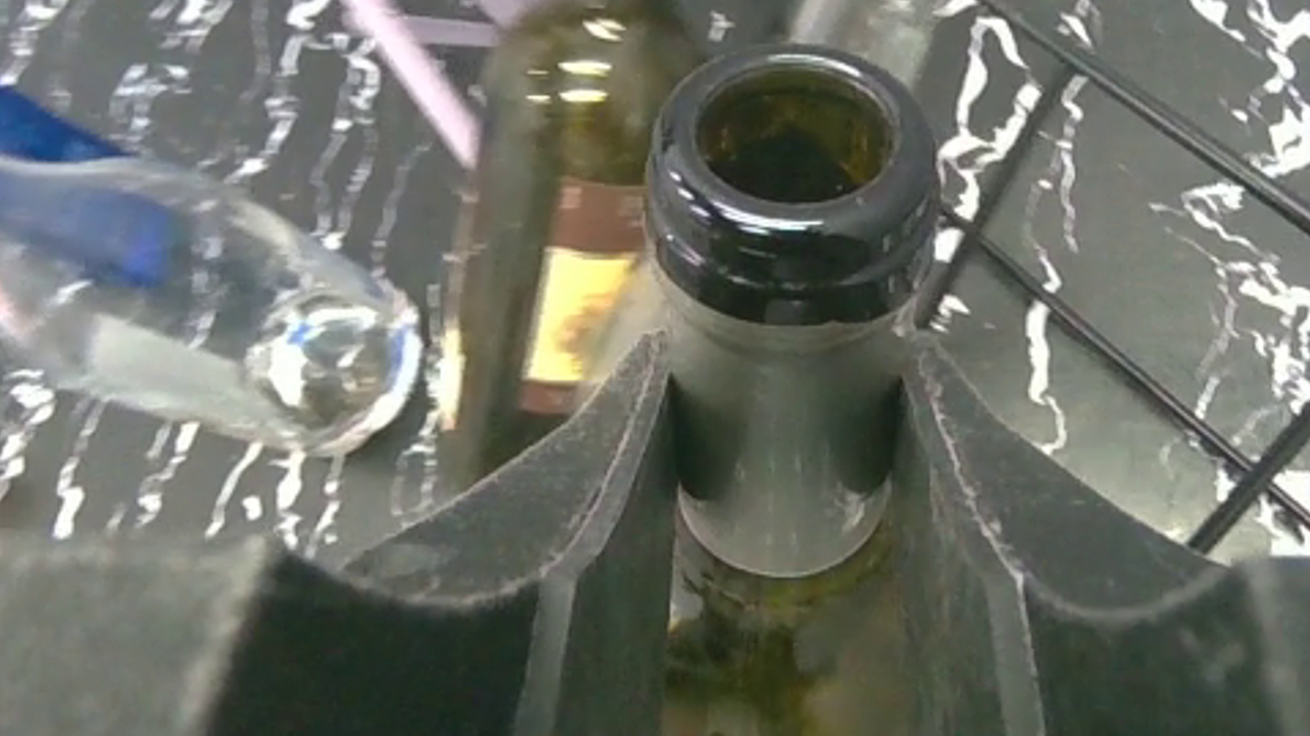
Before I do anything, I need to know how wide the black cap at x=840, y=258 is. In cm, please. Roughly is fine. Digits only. 3
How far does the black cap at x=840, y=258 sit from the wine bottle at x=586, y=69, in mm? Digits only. 227
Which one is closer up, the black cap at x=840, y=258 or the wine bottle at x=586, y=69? black cap
